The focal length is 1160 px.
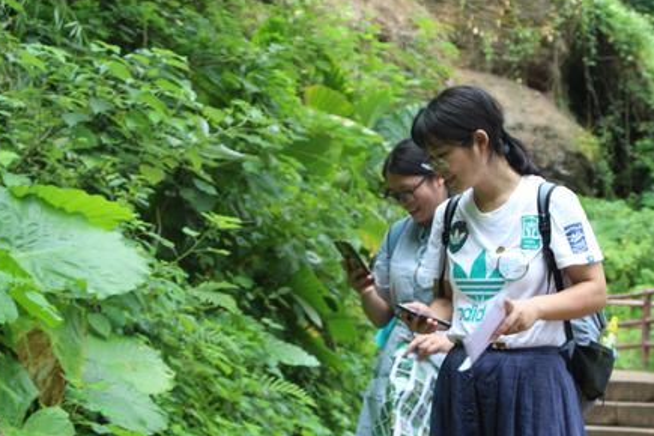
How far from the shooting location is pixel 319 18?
973 cm

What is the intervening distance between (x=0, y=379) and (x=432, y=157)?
1.26 m

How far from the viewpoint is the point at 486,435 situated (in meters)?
2.89

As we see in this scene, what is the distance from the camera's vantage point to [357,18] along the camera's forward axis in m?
12.5

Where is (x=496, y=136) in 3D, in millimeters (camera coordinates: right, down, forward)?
(425, -205, 2912)

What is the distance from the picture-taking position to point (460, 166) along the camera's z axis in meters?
2.87

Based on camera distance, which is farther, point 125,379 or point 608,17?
point 608,17

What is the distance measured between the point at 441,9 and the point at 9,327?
1320 centimetres

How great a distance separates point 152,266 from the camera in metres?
4.05

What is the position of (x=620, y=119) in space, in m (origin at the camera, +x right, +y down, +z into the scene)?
(4.82, -1.62, 19.14)

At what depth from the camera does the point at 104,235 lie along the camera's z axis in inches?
129

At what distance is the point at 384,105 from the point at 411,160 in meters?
4.80

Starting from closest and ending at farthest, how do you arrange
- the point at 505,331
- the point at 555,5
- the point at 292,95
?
the point at 505,331 < the point at 292,95 < the point at 555,5

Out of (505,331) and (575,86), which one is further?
(575,86)

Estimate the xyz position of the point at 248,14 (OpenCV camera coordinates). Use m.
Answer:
(-0.57, -1.49, 8.52)

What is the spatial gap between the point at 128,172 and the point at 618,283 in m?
13.1

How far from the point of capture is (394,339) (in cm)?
370

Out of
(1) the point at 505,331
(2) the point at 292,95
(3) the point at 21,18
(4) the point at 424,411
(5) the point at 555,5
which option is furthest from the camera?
(5) the point at 555,5

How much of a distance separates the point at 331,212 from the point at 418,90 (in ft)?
14.9

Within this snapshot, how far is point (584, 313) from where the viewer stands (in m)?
2.79

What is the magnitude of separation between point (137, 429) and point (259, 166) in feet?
7.95

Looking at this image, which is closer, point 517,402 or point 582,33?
point 517,402

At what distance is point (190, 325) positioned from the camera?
4054 millimetres
